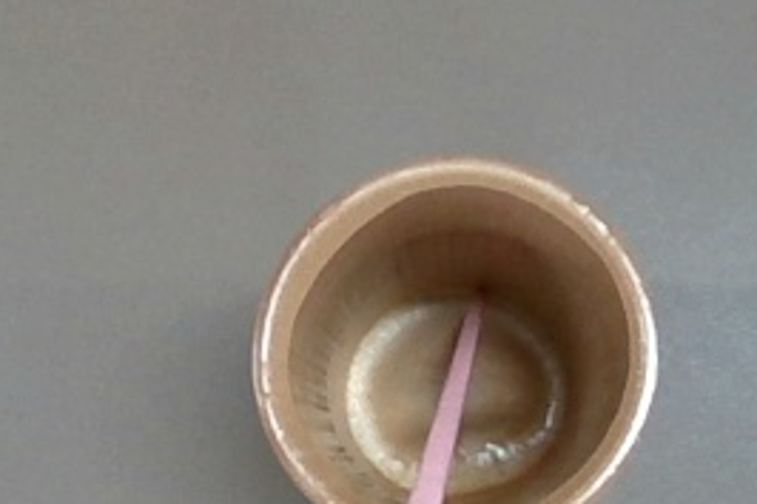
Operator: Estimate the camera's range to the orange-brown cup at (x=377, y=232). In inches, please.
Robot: 9.5 in.
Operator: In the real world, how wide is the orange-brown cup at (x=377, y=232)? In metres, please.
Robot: 0.079 m.
